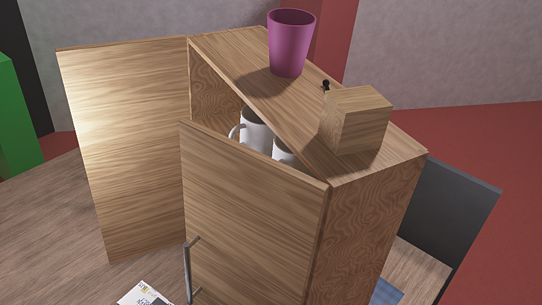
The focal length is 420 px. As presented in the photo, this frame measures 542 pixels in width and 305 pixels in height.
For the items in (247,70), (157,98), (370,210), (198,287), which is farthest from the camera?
(157,98)

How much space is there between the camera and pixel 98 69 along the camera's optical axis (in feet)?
2.475

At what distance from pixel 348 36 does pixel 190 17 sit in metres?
1.032

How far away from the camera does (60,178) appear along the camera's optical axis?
1301 millimetres

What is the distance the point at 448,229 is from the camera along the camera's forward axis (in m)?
1.148

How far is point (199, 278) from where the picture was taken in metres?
0.770

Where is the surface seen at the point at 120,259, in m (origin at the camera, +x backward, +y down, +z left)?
(-1.065, 0.273, 0.385)

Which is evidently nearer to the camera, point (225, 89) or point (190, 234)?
point (190, 234)

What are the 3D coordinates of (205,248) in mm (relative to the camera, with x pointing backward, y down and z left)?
(-703, 161, 110)

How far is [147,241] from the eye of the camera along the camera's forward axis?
3.521 feet

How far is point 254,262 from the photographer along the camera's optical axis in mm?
640

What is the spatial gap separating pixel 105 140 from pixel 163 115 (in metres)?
0.125

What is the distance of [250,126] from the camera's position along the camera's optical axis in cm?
79.1

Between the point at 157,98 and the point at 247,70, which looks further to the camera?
the point at 157,98

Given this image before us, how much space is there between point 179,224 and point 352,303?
1.718 feet

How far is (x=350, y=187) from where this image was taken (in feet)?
1.669

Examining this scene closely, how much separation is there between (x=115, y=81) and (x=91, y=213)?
56.5 centimetres

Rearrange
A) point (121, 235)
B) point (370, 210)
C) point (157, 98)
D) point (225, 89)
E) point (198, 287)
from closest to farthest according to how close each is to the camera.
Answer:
point (370, 210), point (198, 287), point (157, 98), point (225, 89), point (121, 235)

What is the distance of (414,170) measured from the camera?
0.568 metres

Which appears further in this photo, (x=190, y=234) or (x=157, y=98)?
(x=157, y=98)

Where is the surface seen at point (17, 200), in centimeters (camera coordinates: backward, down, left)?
(-121.4, 14.0, 73.9)

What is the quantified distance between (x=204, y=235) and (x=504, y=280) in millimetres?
2193

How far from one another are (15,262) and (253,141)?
2.368 feet
